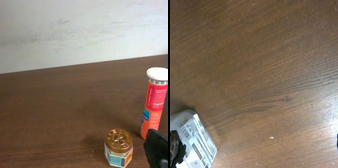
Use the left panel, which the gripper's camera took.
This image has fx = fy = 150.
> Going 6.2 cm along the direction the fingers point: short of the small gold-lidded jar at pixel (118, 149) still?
yes
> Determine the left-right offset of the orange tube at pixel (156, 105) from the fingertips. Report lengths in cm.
right 12.9 cm
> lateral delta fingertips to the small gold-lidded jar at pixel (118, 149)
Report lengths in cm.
right 6.5 cm
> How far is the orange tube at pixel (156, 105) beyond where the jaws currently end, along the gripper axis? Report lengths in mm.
125 mm
